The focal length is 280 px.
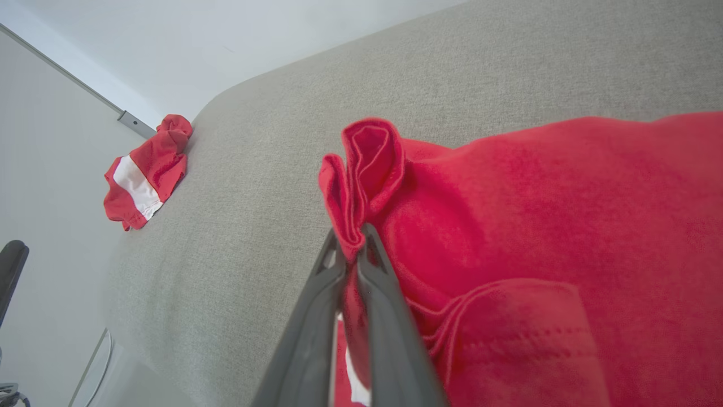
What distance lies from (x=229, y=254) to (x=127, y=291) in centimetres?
21.6

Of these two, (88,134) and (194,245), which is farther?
(88,134)

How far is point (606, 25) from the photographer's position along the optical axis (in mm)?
195

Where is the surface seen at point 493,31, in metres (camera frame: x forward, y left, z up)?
(0.249, -0.120, 0.177)

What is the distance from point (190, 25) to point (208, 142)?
16.16 inches

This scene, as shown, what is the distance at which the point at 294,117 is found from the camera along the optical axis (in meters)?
0.33

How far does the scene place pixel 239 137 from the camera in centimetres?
38.0

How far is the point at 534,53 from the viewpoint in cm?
21.2

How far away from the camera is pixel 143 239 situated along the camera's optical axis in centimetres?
40.0

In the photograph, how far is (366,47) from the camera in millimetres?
353

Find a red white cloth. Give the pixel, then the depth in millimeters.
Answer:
[147, 170], 428 millimeters

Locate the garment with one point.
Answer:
(537, 225)

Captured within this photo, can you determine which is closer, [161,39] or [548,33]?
[548,33]

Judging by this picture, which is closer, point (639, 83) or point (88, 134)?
point (639, 83)

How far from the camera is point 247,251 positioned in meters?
0.27

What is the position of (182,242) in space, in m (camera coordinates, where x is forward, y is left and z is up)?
(0.335, 0.220, -0.022)

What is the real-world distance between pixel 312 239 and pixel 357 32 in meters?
0.49

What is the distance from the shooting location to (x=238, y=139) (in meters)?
0.38

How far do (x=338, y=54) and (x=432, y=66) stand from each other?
0.586 feet
